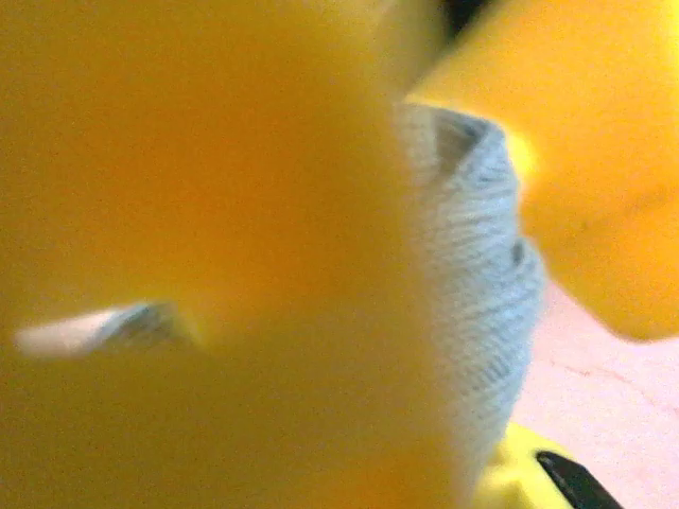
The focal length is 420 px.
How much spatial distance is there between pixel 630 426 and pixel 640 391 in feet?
0.072

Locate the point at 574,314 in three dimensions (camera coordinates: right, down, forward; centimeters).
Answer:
(14.6, 3.7, 25.5)

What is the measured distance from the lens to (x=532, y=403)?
22.9 cm

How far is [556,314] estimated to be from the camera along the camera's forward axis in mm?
254

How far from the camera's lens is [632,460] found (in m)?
0.220

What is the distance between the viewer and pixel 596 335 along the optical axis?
0.250m

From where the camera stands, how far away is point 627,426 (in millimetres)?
227

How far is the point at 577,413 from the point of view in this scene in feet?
0.750

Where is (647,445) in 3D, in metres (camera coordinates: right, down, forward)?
(0.168, 0.104, 0.224)

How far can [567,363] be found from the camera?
24.0cm

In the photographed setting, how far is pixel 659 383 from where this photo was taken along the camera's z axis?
239mm

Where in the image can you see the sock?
(484, 298)
